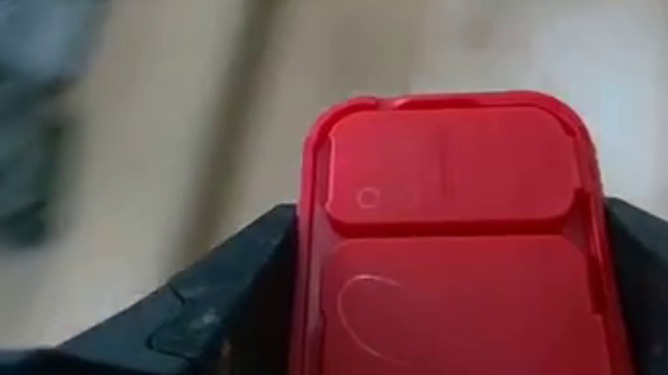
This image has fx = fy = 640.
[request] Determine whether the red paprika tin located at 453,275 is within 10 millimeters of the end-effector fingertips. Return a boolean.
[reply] False
